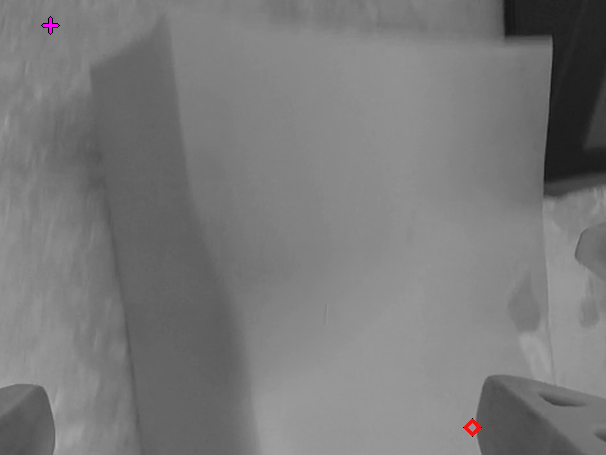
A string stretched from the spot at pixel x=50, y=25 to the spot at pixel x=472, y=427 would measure 19 cm.
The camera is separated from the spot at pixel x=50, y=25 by 15 cm.
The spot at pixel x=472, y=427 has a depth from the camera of 17 cm.
